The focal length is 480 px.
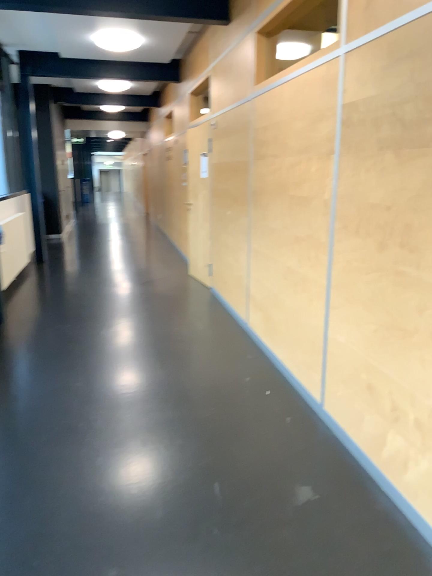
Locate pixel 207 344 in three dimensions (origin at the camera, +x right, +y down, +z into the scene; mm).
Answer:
(-69, 538, 4098)

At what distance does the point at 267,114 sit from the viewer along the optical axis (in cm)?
368

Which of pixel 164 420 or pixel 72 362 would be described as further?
pixel 72 362

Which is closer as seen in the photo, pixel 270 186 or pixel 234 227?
pixel 270 186

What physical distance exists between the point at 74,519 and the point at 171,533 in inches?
16.9

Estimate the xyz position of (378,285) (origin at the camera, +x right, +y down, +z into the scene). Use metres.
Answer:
(0.77, 0.02, 2.26)

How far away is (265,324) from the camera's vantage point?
3602mm

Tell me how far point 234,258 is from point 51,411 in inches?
84.7

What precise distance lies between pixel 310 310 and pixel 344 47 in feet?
4.74

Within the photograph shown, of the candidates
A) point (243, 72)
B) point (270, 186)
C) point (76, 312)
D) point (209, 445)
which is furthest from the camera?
point (76, 312)

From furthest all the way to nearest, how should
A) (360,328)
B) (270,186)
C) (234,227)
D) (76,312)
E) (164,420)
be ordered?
(76,312), (234,227), (270,186), (164,420), (360,328)

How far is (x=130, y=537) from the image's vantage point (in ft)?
6.41

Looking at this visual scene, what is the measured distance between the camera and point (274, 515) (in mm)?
2090

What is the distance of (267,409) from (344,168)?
1.54 meters

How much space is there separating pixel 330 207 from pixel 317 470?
136cm

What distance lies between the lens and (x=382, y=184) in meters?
2.18

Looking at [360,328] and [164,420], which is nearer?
[360,328]

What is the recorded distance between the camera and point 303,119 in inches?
119

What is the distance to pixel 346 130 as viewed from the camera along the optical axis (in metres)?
2.38

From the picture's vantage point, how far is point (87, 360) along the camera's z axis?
12.4 feet

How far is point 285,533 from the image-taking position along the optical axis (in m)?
1.99

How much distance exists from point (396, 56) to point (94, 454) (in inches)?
94.3

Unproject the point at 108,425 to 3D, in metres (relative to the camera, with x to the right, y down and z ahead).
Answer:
(-0.63, 0.85, 2.82)
